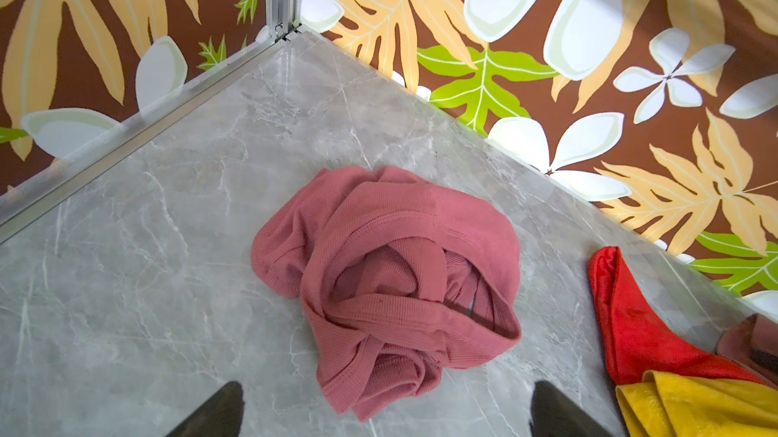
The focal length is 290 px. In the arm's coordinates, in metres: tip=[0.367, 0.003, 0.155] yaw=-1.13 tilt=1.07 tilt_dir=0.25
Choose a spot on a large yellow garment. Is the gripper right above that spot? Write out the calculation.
Large yellow garment: at (715, 433)
Where the gripper would land: (318, 422)
Offset right in the picture ~ 0.293 m
Offset up in the picture ~ -0.010 m
Picture right, in the arm's axes = (cos(yaw), sin(yaw)) = (cos(-1.13), sin(-1.13)) = (0.427, -0.904)
Picture up, in the arm's axes = (-sin(yaw), cos(yaw)) = (0.904, 0.427)
Move = offset right * picture right + offset up * picture up = 0.293 * (0.427, -0.904) + (-0.010) * (0.904, 0.427) = (0.116, -0.269) m
Goal = tip + move = (0.367, 0.003) + (0.116, -0.269) = (0.483, -0.266) m
Length of the move = sqrt(0.116**2 + (-0.269)**2) = 0.293 m
Lined up (within 0.02 m)? 0.293 >= 0.02, so no
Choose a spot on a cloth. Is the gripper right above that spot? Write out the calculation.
Cloth: at (392, 253)
Where the gripper would land: (318, 422)
Offset right in the picture ~ 0.034 m
Offset up in the picture ~ 0.101 m
Picture right, in the arm's axes = (cos(yaw), sin(yaw)) = (cos(-1.13), sin(-1.13)) = (0.427, -0.904)
Picture up, in the arm's axes = (-sin(yaw), cos(yaw)) = (0.904, 0.427)
Move = offset right * picture right + offset up * picture up = 0.034 * (0.427, -0.904) + 0.101 * (0.904, 0.427) = (0.106, 0.012) m
Goal = tip + move = (0.367, 0.003) + (0.106, 0.012) = (0.473, 0.015) m
Length of the move = sqrt(0.106**2 + 0.012**2) = 0.107 m
Lined up (within 0.02 m)? 0.107 >= 0.02, so no
